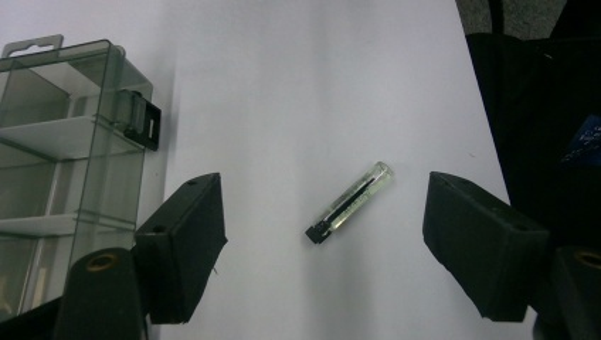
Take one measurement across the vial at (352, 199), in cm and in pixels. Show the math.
Real size: about 5.2 cm
Edge pixels: (309, 239), (388, 167)
Size in pixels = sqrt((388 - 309)^2 + (239 - 167)^2) = 107 px
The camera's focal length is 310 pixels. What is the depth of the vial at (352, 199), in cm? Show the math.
Distance = focal length * real size / size in pixels = 310 * 5.2 / 107 = 15.1 cm
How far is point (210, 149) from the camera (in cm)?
17.9
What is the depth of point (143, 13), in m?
0.226
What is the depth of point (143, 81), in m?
0.191
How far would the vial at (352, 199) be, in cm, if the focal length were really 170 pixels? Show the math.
Distance = focal length * real size / size in pixels = 170 * 5.2 / 107 = 8.3 cm
